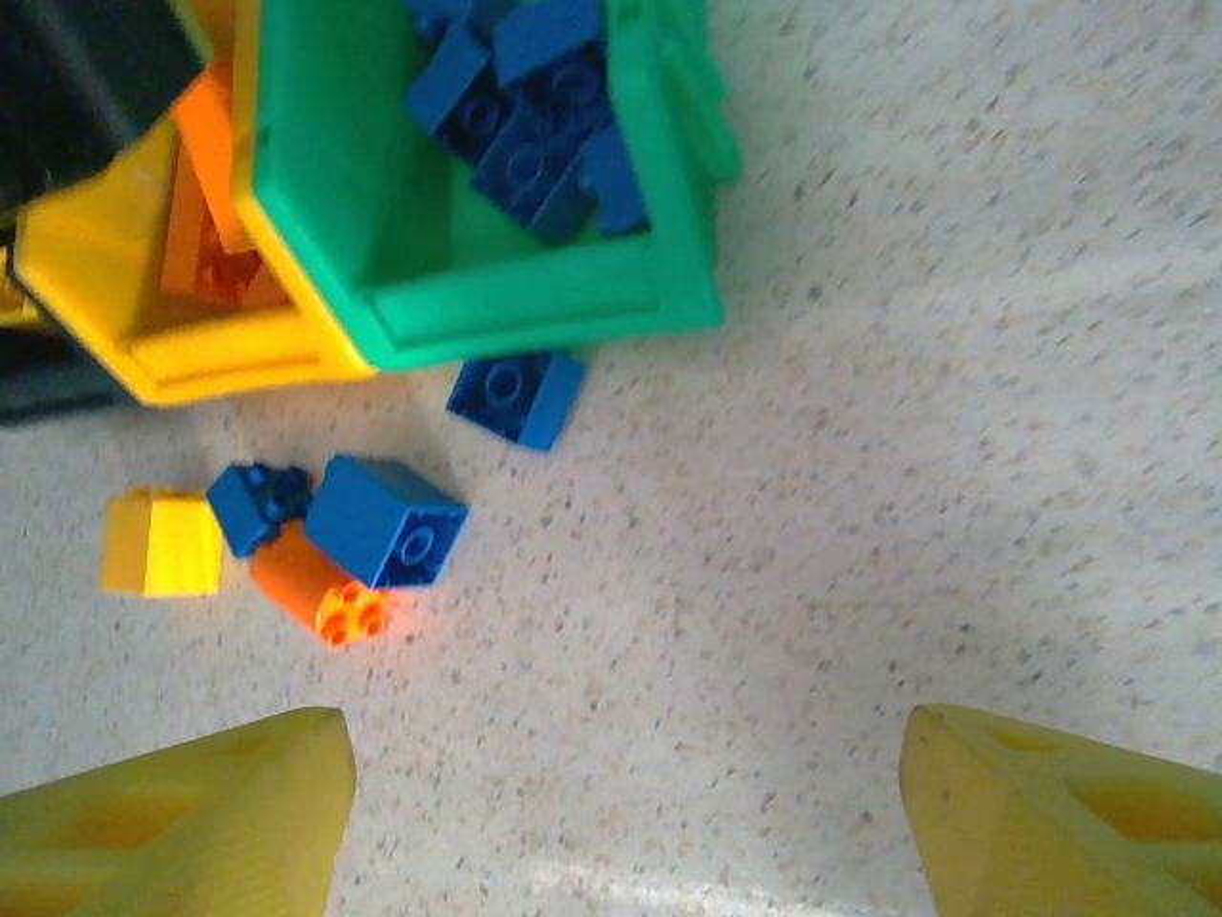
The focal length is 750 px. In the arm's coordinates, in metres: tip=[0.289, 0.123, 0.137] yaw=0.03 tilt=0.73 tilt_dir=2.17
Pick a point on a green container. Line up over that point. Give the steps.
Green container: at (401, 266)
Where the gripper would land: (825, 648)
Error right in the image ≈ -0.125 m
Error up in the image ≈ 0.122 m
Image right, in the arm's axes = (cos(yaw), sin(yaw)) = (cos(0.03), sin(0.03)) = (1.000, 0.030)
Image up, in the arm's axes = (-sin(yaw), cos(yaw)) = (-0.030, 1.000)
Move = error right × image right + error up × image up = -0.125 × (1.000, 0.030) + 0.122 × (-0.030, 1.000) = (-0.129, 0.118) m
New position = tip + move = (0.289, 0.123) + (-0.129, 0.118) = (0.160, 0.241) m
Distance to move = √((-0.129)² + 0.118²) = 0.175 m
Already lined up (within 0.02 m)? 0.175 ≥ 0.02, so no
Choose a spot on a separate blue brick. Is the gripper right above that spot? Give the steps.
Separate blue brick: at (379, 520)
Where the gripper would land: (825, 648)
Error right in the image ≈ -0.133 m
Error up in the image ≈ 0.038 m
Image right, in the arm's axes = (cos(yaw), sin(yaw)) = (cos(0.03), sin(0.03)) = (1.000, 0.030)
Image up, in the arm's axes = (-sin(yaw), cos(yaw)) = (-0.030, 1.000)
Move = error right × image right + error up × image up = -0.133 × (1.000, 0.030) + 0.038 × (-0.030, 1.000) = (-0.134, 0.034) m
New position = tip + move = (0.289, 0.123) + (-0.134, 0.034) = (0.155, 0.157) m
Distance to move = √((-0.134)² + 0.034²) = 0.138 m
Lined up (within 0.02 m)? 0.138 ≥ 0.02, so no
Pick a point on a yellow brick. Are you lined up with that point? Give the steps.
Yellow brick: at (163, 533)
Where the gripper would land: (825, 648)
Error right in the image ≈ -0.252 m
Error up in the image ≈ 0.038 m
Image right, in the arm's axes = (cos(yaw), sin(yaw)) = (cos(0.03), sin(0.03)) = (1.000, 0.030)
Image up, in the arm's axes = (-sin(yaw), cos(yaw)) = (-0.030, 1.000)
Move = error right × image right + error up × image up = -0.252 × (1.000, 0.030) + 0.038 × (-0.030, 1.000) = (-0.253, 0.030) m
New position = tip + move = (0.289, 0.123) + (-0.253, 0.030) = (0.036, 0.153) m
Distance to move = √((-0.253)² + 0.030²) = 0.255 m
Lined up (within 0.02 m)? 0.255 ≥ 0.02, so no
